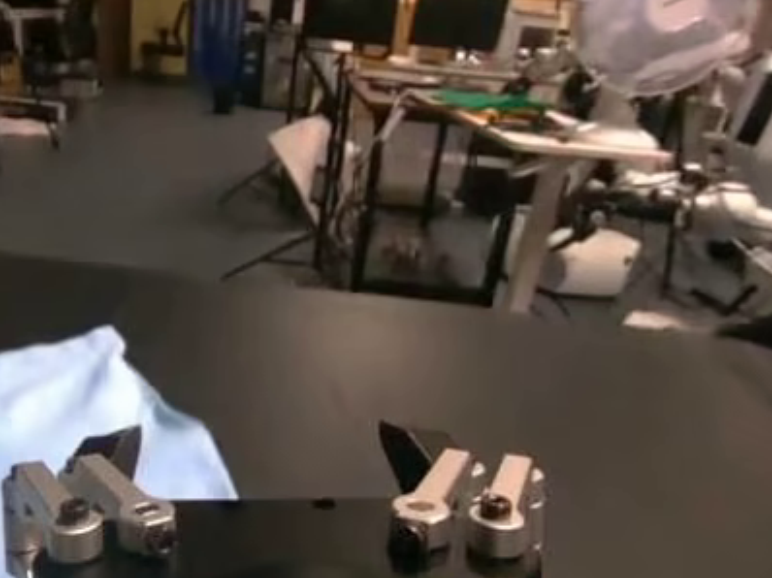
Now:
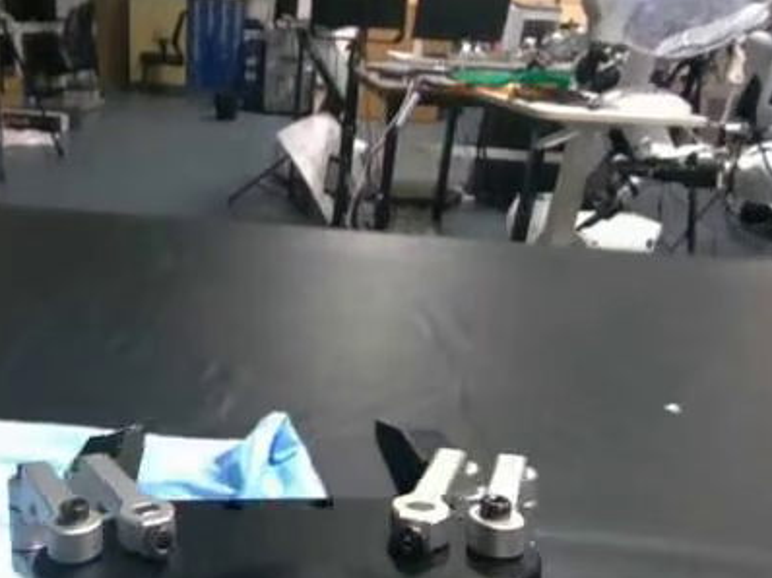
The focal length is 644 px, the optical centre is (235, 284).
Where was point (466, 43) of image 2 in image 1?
[460, 51]
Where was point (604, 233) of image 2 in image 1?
[579, 252]
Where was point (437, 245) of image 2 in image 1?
[371, 306]
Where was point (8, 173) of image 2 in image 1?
[3, 163]
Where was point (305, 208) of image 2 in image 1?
[294, 209]
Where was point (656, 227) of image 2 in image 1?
[635, 245]
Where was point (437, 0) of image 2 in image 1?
[433, 8]
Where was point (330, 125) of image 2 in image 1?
[321, 131]
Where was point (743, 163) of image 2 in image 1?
[701, 203]
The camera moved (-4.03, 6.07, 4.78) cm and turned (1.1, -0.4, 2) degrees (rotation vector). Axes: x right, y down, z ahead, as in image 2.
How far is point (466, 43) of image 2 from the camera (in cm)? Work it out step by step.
In image 1: (460, 51)
Lens distortion: small
Corrected for the turn = (460, 51) rotated by (-1.1, 0.4, -2) degrees = (455, 57)
Parallax in y = 57 - 43 = 14 px
Pixels from centre = 57 - 284 = -227 px
Depth = (focal length × move down - pixels from centre × move ahead) / parallax = (644 × 6.07 - (-227) × 4.78) / 14 = (3909.08 - (-1085.06)) / 14 = 4994.14 / 14 = 356.7 cm
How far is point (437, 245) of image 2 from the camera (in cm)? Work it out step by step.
In image 1: (371, 306)
Lens distortion: small
Corrected for the turn = (371, 306) rotated by (-1.1, 0.4, -2) degrees = (377, 314)
Parallax in y = 314 - 245 = 69 px
Pixels from centre = 314 - 284 = 30 px
Depth = (focal length × move down - pixels from centre × move ahead) / parallax = (644 × 6.07 - 30 × 4.78) / 69 = (3909.08 - 143.4) / 69 = 3765.68 / 69 = 54.6 cm
